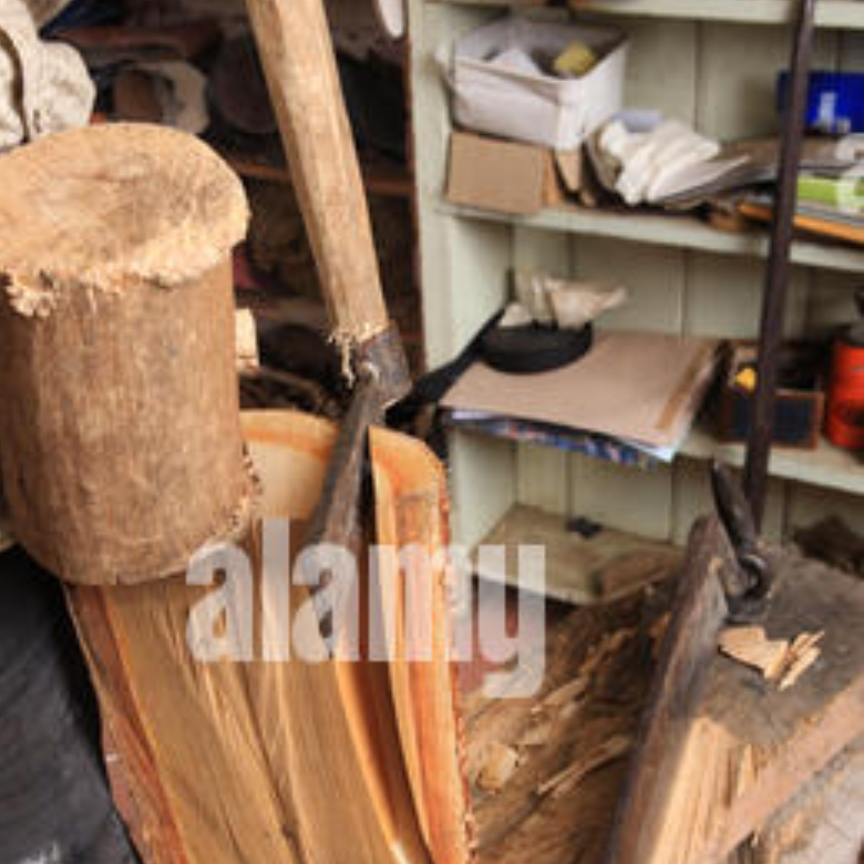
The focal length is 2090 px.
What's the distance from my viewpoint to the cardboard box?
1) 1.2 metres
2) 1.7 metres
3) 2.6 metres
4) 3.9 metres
3
